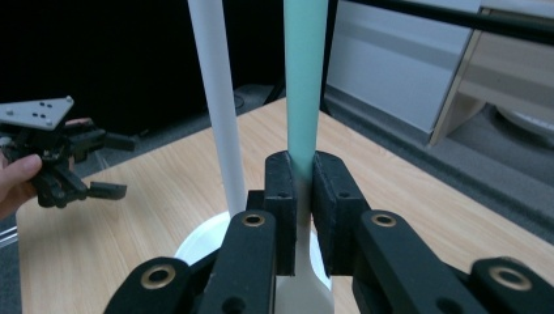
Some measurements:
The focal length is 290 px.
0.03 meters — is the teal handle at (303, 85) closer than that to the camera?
no
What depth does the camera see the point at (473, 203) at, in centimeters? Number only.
45.0
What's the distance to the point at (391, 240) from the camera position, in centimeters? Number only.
6.2
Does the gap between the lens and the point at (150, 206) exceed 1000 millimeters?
no
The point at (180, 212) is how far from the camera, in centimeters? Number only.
45.0
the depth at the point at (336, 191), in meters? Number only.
0.078
